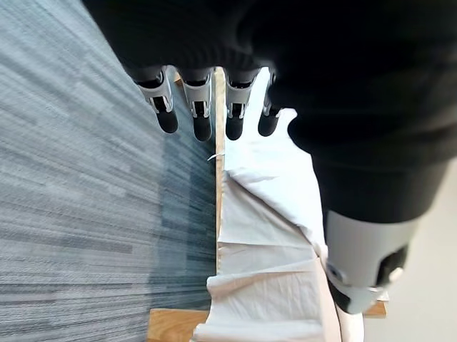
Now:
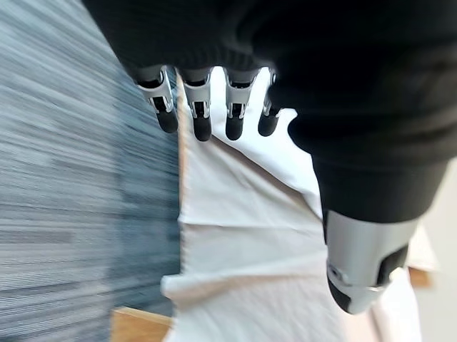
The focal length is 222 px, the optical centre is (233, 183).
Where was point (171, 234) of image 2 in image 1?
[188, 253]
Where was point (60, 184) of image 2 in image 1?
[128, 210]
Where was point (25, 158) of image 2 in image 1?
[112, 190]
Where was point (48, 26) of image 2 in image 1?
[130, 102]
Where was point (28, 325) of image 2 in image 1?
[101, 312]
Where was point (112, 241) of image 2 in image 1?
[153, 256]
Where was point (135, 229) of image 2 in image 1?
[167, 248]
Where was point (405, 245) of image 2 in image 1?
on the gripper
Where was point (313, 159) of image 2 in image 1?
on the gripper
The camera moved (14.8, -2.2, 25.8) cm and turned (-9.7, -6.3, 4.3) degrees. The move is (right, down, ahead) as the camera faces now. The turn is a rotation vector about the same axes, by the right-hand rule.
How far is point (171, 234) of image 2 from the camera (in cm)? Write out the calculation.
Same point in image 1: (188, 253)
Lens distortion: small
Corrected for the turn = (188, 253) rotated by (9.7, 6.3, -4.3) degrees = (218, 215)
Parallax in x = 218 - 171 = 47 px
Pixels from centre = 218 - 233 = -15 px
Depth = (focal length * move right - pixels from centre * move ahead) / parallax = (222 * 14.8 - (-15) * 25.8) / 47 = (3285.6 - (-387)) / 47 = 3672.6 / 47 = 78.1 cm
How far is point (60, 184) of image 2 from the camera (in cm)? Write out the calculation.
Same point in image 1: (128, 210)
Lens distortion: small
Corrected for the turn = (128, 210) rotated by (9.7, 6.3, -4.3) degrees = (158, 178)
Parallax in x = 158 - 60 = 98 px
Pixels from centre = 158 - 233 = -75 px
Depth = (focal length * move right - pixels from centre * move ahead) / parallax = (222 * 14.8 - (-75) * 25.8) / 98 = (3285.6 - (-1935)) / 98 = 5220.6 / 98 = 53.3 cm
